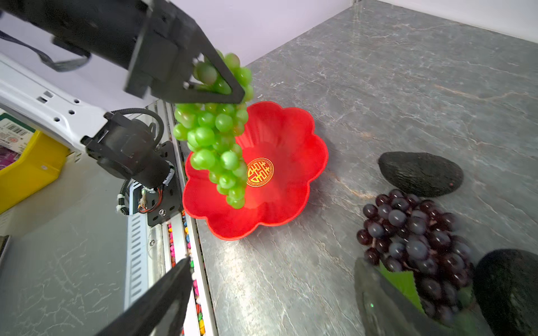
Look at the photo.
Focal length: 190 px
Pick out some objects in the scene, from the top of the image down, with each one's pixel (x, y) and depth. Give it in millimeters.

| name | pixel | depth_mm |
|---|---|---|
| red flower-shaped bowl | [282, 152] | 370 |
| black avocado | [421, 174] | 238 |
| dark purple grape bunch | [403, 232] | 216 |

